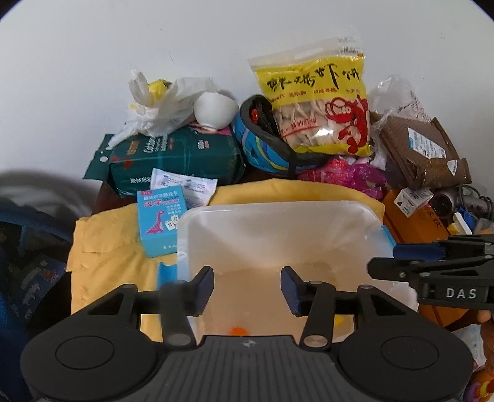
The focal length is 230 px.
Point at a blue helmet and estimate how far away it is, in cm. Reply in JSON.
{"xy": [262, 148], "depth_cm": 45.2}
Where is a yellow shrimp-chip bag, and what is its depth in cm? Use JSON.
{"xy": [318, 102], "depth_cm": 43.7}
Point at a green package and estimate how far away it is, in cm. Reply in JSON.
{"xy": [176, 161], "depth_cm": 42.2}
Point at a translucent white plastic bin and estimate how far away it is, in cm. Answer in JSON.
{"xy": [278, 213], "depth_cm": 29.4}
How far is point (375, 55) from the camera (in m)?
0.442
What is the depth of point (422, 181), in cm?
36.8
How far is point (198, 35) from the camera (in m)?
0.384
